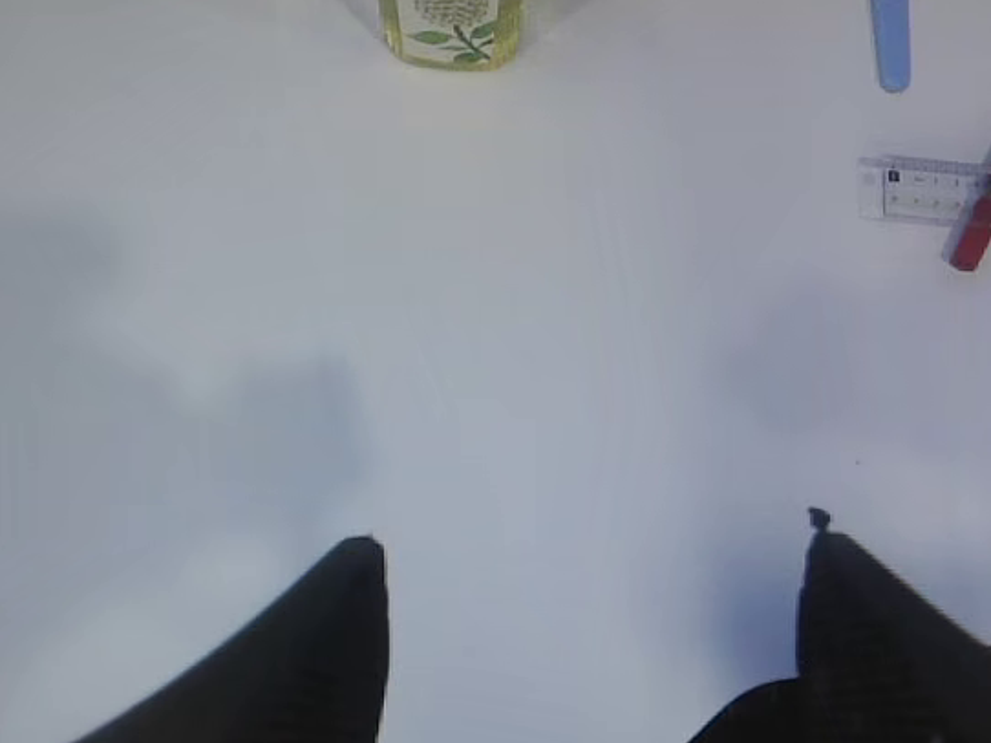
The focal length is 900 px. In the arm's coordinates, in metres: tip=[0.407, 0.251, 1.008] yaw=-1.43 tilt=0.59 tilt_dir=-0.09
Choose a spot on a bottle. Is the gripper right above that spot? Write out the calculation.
Bottle: at (450, 8)
Spot straight below the gripper: (493, 569)
Error right in the image ~ -0.025 m
Error up in the image ~ 0.216 m
Image right, in the arm's axes = (cos(yaw), sin(yaw)) = (cos(-1.43), sin(-1.43)) = (0.140, -0.990)
Image up, in the arm's axes = (-sin(yaw), cos(yaw)) = (0.990, 0.140)
Move = error right * image right + error up * image up = -0.025 * (0.140, -0.990) + 0.216 * (0.990, 0.140) = (0.210, 0.055) m
Goal = tip + move = (0.407, 0.251) + (0.210, 0.055) = (0.617, 0.306) m
Distance to move = sqrt(0.210**2 + 0.055**2) = 0.217 m
Lined up (within 0.02 m)? 0.217 >= 0.02, so no
